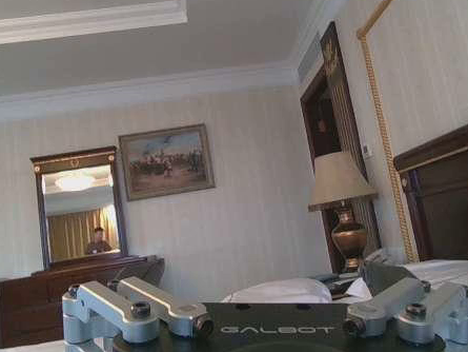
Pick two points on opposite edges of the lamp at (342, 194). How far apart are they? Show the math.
Actual size ≈ 55.2 cm
Edge pixels: (336, 246), (348, 151)
Size in pixels = √((348 - 336)² + (246 - 151)²) = 96 px
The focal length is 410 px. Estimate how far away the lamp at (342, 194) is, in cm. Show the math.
Distance = focal length · actual size / size in pixels = 410 · 55.2 / 96 = 235.8 cm
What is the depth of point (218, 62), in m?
3.55
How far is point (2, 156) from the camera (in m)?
3.45
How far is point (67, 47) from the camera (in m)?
2.90
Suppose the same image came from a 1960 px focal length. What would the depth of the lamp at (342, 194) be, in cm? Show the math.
Distance = focal length · actual size / size in pixels = 1960 · 55.2 / 96 = 1127.0 cm
